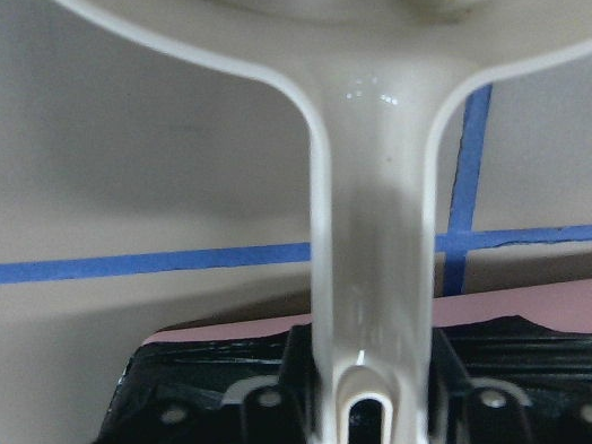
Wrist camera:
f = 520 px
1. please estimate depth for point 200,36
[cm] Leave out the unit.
12.0
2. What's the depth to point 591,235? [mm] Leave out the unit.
216
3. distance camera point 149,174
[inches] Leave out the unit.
7.7
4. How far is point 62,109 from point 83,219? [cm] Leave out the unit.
4.1
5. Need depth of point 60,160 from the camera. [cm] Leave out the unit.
19.2
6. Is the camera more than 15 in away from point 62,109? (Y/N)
N
